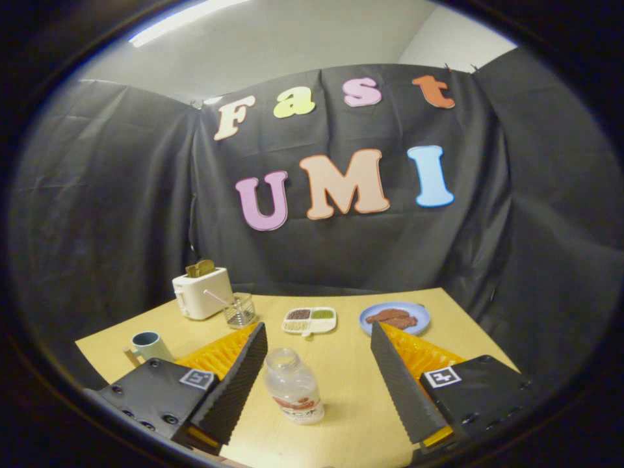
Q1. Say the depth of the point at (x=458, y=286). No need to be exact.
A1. I'd estimate 0.76 meters.

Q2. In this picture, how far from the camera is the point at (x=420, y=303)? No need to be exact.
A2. It's 0.60 meters away.

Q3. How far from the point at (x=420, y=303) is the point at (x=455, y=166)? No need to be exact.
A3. Just about 0.68 meters.

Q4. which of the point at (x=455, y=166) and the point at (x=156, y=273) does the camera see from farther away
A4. The point at (x=156, y=273) lies farther out.

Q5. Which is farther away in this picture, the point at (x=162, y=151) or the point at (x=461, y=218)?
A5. I think the point at (x=162, y=151).

